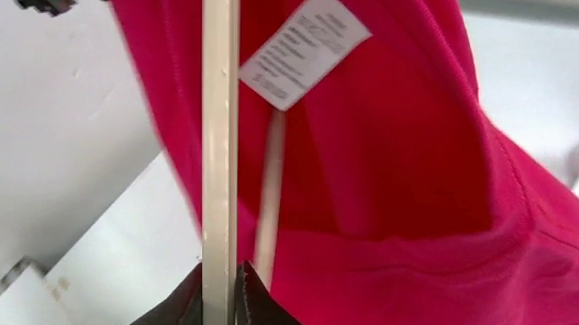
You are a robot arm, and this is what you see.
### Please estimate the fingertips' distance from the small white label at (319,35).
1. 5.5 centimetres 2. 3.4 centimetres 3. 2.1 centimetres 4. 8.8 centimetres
4

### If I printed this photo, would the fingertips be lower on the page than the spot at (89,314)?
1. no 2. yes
1

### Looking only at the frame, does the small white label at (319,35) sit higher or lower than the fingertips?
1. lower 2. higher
2

